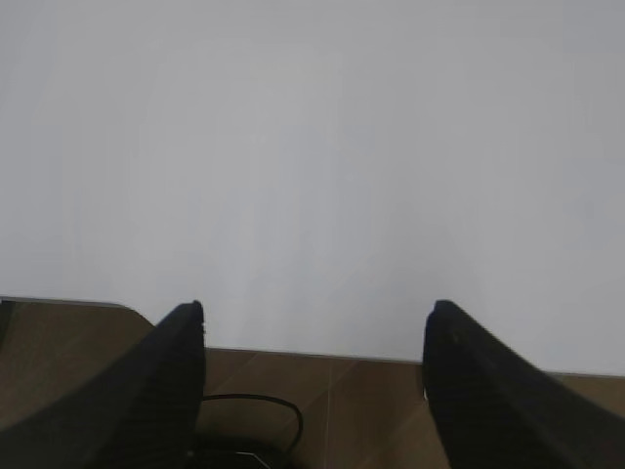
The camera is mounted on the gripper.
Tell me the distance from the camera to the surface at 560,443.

6.6cm

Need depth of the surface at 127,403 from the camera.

7.6cm

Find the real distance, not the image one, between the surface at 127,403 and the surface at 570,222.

32.1cm

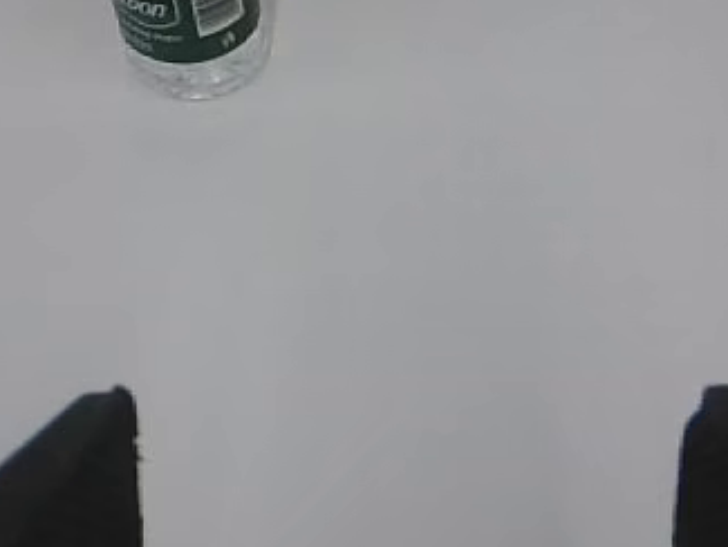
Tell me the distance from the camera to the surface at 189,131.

44.5cm

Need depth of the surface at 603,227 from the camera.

41.0cm

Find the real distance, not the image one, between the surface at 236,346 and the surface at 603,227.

14.3cm

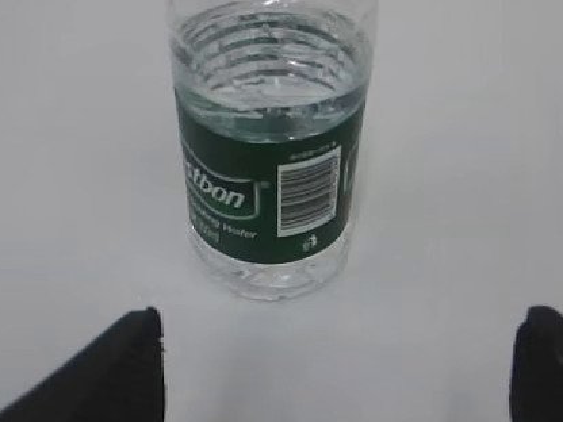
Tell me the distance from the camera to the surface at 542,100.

32.7cm

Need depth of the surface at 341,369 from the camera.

22.0cm

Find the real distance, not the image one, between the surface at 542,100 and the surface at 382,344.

17.3cm

